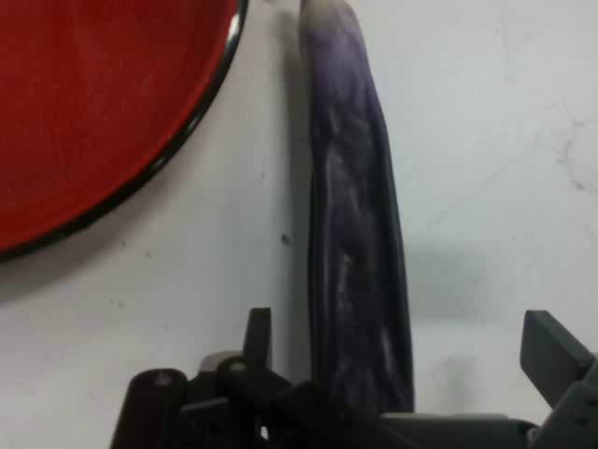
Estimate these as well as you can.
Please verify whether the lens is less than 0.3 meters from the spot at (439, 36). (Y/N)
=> Y
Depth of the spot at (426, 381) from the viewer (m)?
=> 0.228 meters
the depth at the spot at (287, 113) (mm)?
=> 242 millimeters
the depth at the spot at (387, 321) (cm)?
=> 19.9 centimeters
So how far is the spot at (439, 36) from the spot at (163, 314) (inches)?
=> 6.6 inches
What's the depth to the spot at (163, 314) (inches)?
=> 9.1 inches
